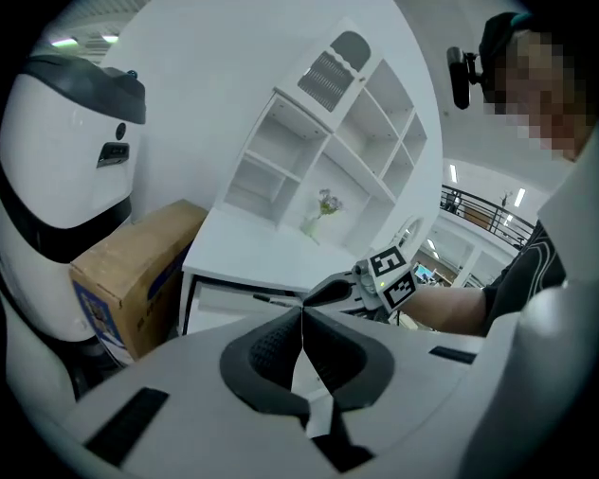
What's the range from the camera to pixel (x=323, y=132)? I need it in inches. Seen from the camera, pixel (x=323, y=132) lies at a depth of 21.5 inches.
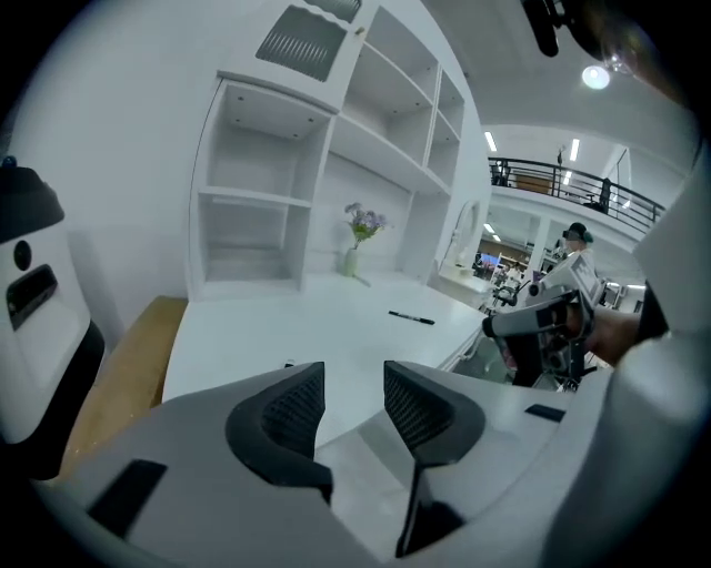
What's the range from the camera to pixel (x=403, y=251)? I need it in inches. Seen from the camera, pixel (x=403, y=251) lies at a depth of 42.4 inches.
